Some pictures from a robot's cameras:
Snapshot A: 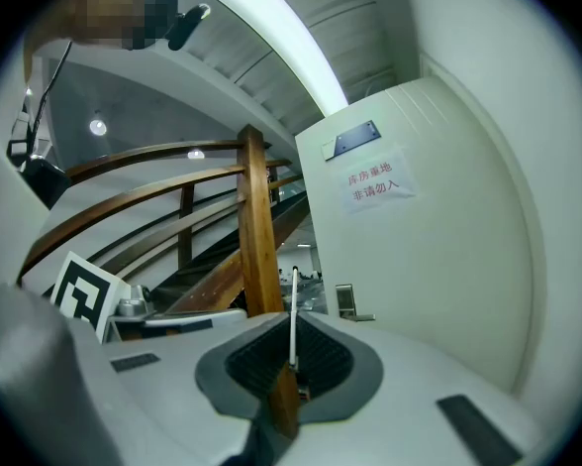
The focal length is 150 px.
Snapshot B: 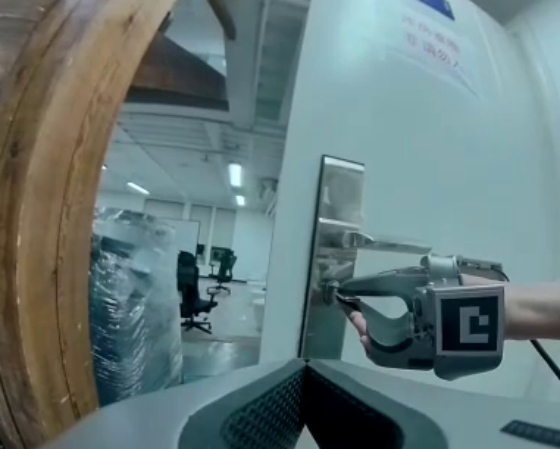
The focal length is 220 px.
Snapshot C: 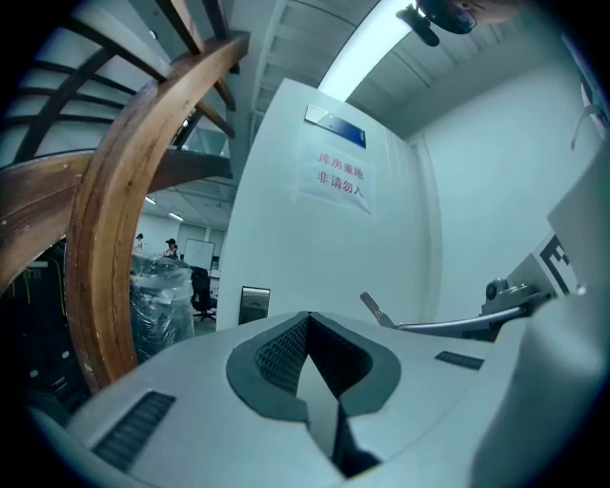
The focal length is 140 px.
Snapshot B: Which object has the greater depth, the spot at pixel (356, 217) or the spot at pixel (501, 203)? The spot at pixel (501, 203).
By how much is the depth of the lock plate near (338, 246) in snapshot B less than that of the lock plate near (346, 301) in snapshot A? 25.1 cm.
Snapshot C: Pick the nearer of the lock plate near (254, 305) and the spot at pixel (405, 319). The lock plate near (254, 305).
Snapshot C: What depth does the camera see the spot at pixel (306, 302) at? Roughly 37.4 cm.
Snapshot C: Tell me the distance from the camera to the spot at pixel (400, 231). Roughly 53.0 cm.
